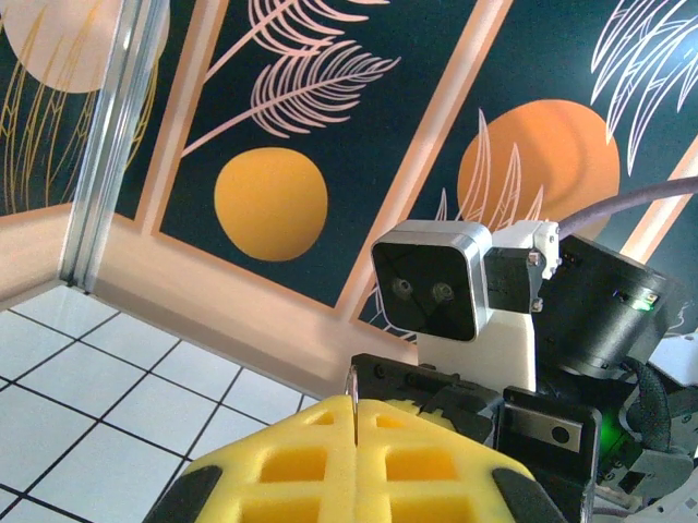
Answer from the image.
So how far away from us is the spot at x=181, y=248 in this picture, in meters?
Close to 0.695 m.
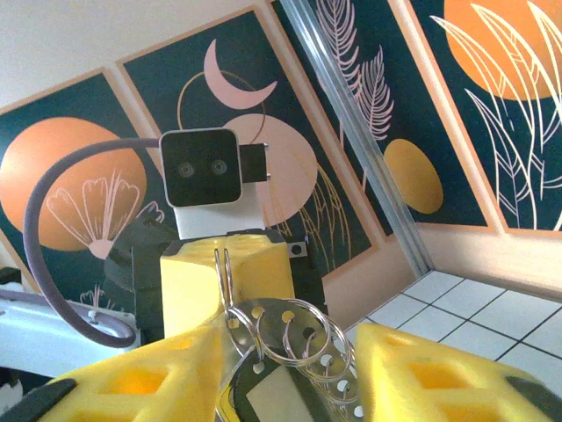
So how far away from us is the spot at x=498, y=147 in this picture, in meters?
Close to 0.522 m.
